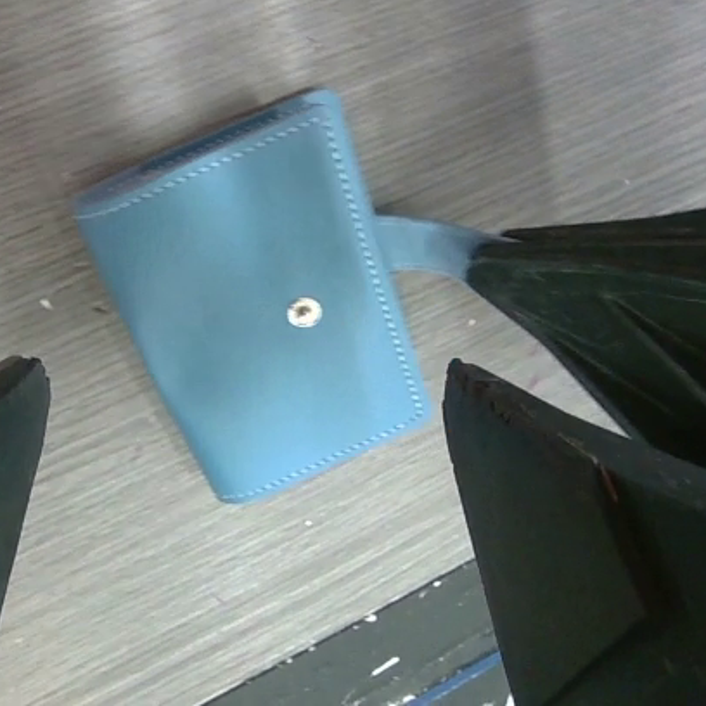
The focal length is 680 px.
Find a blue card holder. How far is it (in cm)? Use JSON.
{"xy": [244, 255], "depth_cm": 18.1}
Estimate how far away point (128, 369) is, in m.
0.205
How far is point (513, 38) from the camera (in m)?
0.212
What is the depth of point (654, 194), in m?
0.250
